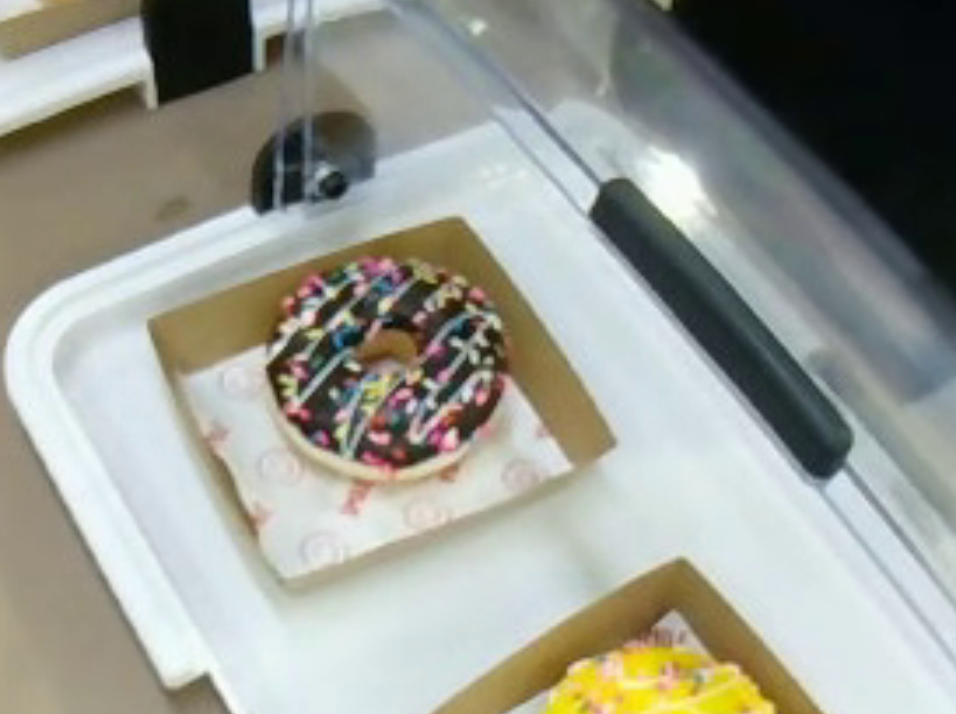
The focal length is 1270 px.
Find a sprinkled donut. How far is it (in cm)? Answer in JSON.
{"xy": [386, 355], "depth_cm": 48.0}
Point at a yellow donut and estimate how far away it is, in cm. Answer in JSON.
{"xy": [635, 705], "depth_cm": 41.9}
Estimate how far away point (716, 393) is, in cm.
52.3
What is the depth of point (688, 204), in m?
0.326
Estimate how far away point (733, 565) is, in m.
0.484
